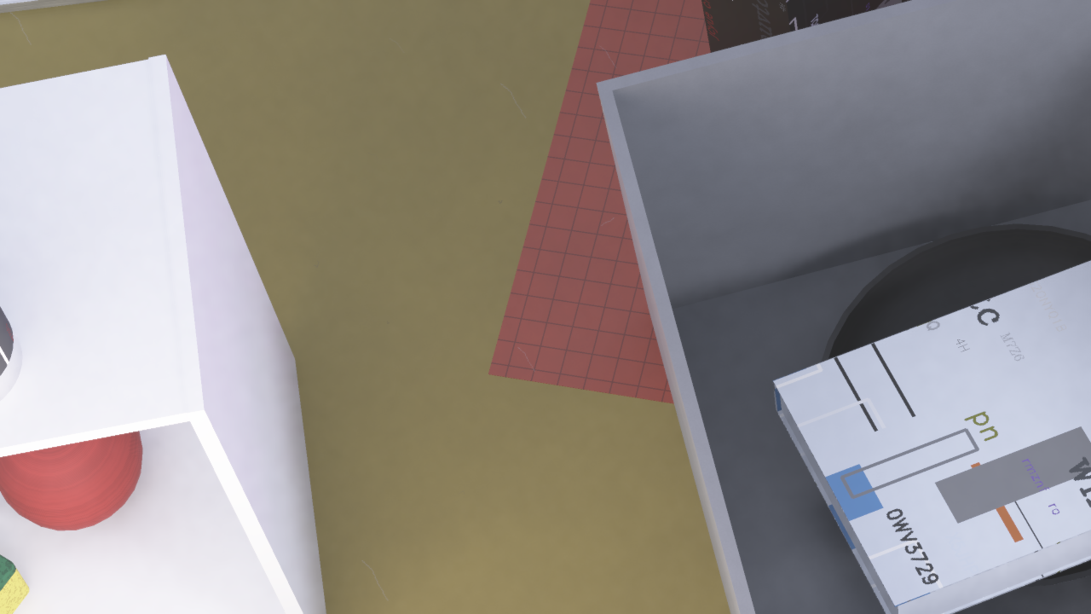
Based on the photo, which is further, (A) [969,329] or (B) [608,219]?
(B) [608,219]

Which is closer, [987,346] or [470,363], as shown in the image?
[987,346]

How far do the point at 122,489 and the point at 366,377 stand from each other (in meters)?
0.143

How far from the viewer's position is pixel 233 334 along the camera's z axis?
5.416 ft

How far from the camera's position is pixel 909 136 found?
1749mm

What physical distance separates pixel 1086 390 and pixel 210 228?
41.6cm

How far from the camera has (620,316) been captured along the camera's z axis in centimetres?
185.1

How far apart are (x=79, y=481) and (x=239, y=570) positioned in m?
0.093

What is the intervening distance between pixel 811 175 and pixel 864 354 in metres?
0.094

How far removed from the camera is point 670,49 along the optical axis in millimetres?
1922

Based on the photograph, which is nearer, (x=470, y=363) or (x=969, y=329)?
(x=969, y=329)

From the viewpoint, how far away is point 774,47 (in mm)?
1655

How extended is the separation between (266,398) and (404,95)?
10.46 inches

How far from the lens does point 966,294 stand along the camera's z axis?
5.928 feet

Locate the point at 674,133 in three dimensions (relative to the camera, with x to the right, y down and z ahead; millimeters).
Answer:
(60, -81, 1700)

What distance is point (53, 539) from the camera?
182.6 centimetres

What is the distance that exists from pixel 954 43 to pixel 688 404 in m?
0.235

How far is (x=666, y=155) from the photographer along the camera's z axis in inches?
67.53

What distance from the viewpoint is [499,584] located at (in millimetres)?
1790

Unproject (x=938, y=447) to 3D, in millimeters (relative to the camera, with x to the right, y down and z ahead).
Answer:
(183, 65, 1692)

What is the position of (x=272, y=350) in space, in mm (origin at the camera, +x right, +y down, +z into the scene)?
(-134, 22, 1780)
